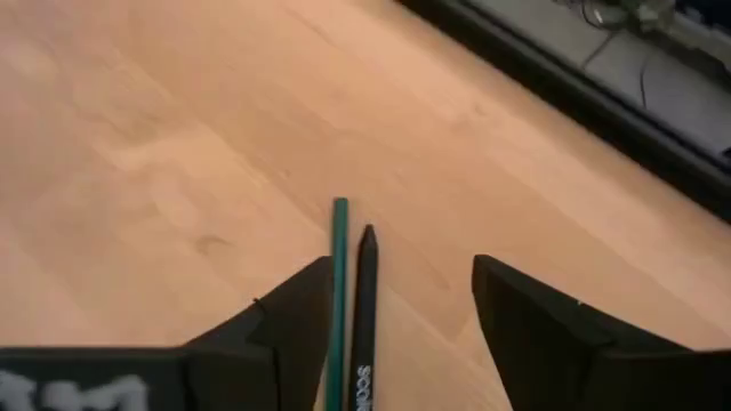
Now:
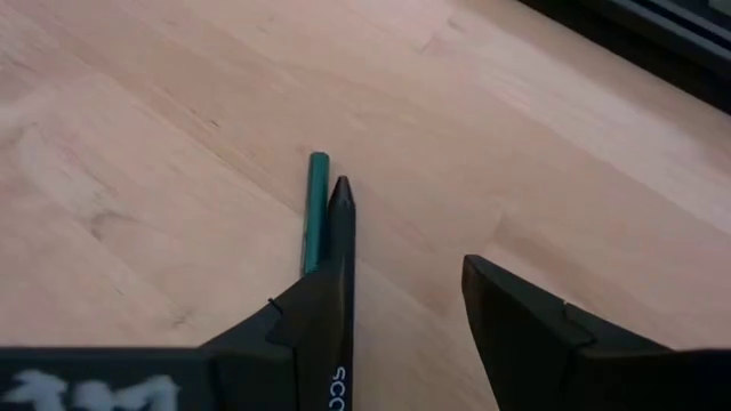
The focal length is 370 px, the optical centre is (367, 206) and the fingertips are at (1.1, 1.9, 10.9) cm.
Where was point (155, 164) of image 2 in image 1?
[245, 202]
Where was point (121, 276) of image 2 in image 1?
[218, 284]
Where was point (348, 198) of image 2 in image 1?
[373, 240]
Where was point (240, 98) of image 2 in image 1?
[307, 155]
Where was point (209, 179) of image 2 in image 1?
[283, 217]
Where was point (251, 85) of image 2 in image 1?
[317, 144]
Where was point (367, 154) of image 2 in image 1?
[400, 208]
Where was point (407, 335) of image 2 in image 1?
[423, 352]
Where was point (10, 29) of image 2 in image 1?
[145, 89]
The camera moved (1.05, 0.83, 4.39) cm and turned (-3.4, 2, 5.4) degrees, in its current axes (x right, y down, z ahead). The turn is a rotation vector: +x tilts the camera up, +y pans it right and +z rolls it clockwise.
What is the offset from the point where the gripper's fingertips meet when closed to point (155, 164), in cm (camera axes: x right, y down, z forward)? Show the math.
Same point in image 1: (245, 202)
Lens distortion: small
Without the rotation = (245, 202) rotated by (3.4, -2, -5.4) degrees = (229, 192)
Parallax in x = 229 - 155 = 74 px
Pixels from centre = 229 - 367 = -138 px
Depth = (focal length * move right - pixels from centre * move ahead) / parallax = (370 * 1.05 - (-138) * 4.39) / 74 = (388.5 - (-605.82)) / 74 = 994.32 / 74 = 13.4 cm
Right of the camera = (x - centre x) * depth / focal length = (155 - 367) * 13.4 / 370 = -7.7 cm
Down from the camera = (y - centre y) * depth / focal length = (164 - 206) * 13.4 / 370 = -1.5 cm
Offset = (right, down, depth) - fingertips = (-7.7, -1.5, 13.4) - (1.1, 1.9, 10.9) = (-8.8, -3.4, 2.5) cm
If I closed now, would that point be between the fingertips? no
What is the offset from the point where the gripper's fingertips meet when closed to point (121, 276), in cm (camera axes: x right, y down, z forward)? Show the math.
Same point in image 1: (218, 284)
Lens distortion: small
Without the rotation = (218, 284) rotated by (3.4, -2, -5.4) degrees = (212, 277)
Parallax in x = 212 - 121 = 91 px
Pixels from centre = 212 - 367 = -155 px
Depth = (focal length * move right - pixels from centre * move ahead) / parallax = (370 * 1.05 - (-155) * 4.39) / 91 = (388.5 - (-680.45)) / 91 = 1068.95 / 91 = 11.7 cm
Right of the camera = (x - centre x) * depth / focal length = (121 - 367) * 11.7 / 370 = -7.8 cm
Down from the camera = (y - centre y) * depth / focal length = (276 - 206) * 11.7 / 370 = 2.2 cm
Offset = (right, down, depth) - fingertips = (-7.8, 2.2, 11.7) - (1.1, 1.9, 10.9) = (-8.9, 0.3, 0.8) cm
If I closed now, would that point be between the fingertips? no
